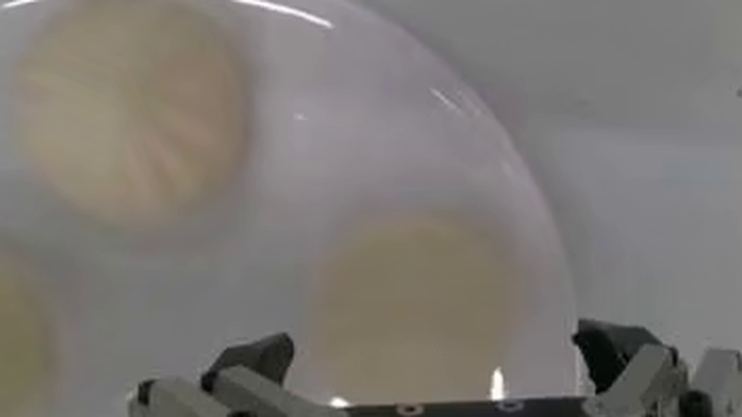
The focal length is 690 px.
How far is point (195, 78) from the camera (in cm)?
27.1
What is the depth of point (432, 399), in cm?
28.9
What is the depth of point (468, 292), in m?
0.292
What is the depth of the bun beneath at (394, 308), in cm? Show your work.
True size: about 8.1 cm
Edges: (319, 308), (512, 308)
Size in pixels = 512 - 319 = 193 px
Distance = focal length * true size / size in pixels = 690 * 8.1 / 193 = 29.0 cm
